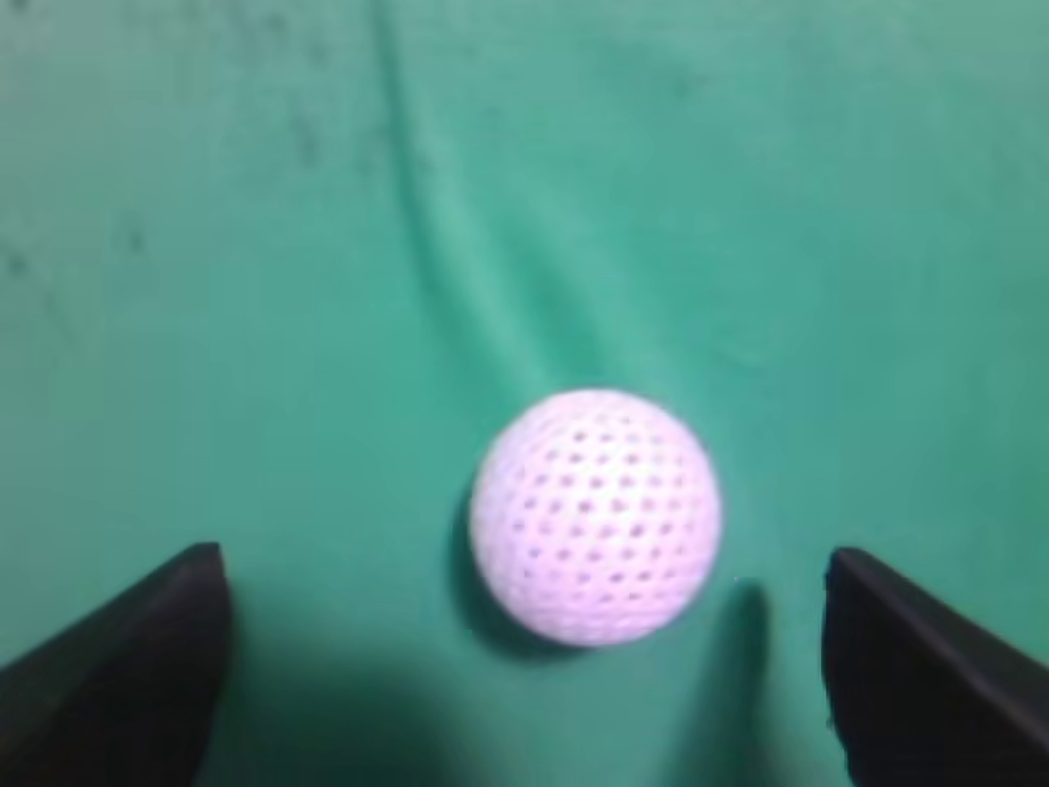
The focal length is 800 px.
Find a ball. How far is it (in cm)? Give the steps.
Position in the image: (595, 518)
Edges: (597, 389), (597, 645)
Size in pixels = 645 − 389 = 256 px
Real size ≈ 3.9 cm
Depth = focal length × real size / size in pixels = 800 × 3.9 / 256 = 12.2 cm
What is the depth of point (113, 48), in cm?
13.8
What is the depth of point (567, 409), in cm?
12.7
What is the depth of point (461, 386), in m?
0.149
